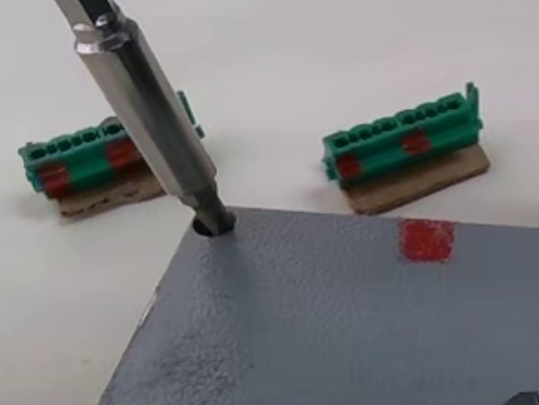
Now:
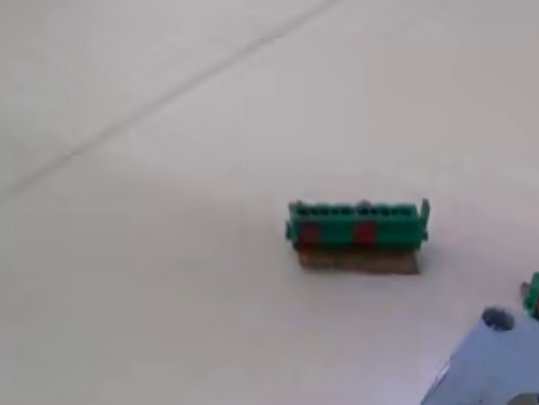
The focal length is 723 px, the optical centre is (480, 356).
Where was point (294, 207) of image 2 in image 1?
[25, 152]
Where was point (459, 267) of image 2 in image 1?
[254, 157]
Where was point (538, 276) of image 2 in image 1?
[328, 140]
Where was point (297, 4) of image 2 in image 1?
out of view
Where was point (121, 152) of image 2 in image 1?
out of view
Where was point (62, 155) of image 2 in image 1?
out of view
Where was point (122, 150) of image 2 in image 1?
out of view
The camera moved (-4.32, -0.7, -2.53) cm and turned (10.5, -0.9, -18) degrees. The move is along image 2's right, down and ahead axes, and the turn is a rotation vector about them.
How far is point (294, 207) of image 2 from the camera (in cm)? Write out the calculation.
Match in image 1: (25, 152)
Lens distortion: too large to triangulate
Depth ≈ 23.2 cm
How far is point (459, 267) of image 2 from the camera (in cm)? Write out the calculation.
Match in image 1: (254, 157)
Lens distortion: small
With the camera's turn undone = (254, 157) rotated by (-10.5, 0.9, 18) degrees = (324, 238)
Disparity in x = 324 − 459 = -135 px
Pixels from centre = 324 − 480 = -156 px
Depth = (focal length × move right − pixels from centre × move ahead) / disparity = (723 × (-4.32) − (-156) × (-2.53)) / (-135) = (-3123.36 − 394.68) / (-135) = -3518.04 / (-135) = 26.1 cm
